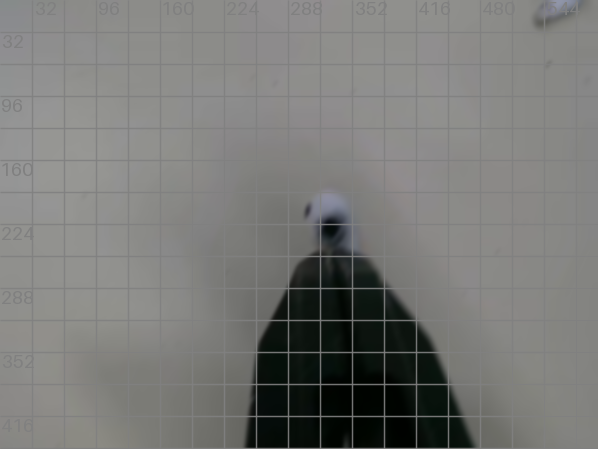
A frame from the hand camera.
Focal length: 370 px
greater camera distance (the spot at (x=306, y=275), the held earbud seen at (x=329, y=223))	held earbud seen at (x=329, y=223)
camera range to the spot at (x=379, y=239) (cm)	10.7
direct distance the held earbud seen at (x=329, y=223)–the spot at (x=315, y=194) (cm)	1.0
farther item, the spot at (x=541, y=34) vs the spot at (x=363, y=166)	spot at (x=541, y=34)
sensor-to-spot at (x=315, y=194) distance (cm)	10.7
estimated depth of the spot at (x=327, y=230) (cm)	10.4
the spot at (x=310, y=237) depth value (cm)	10.5
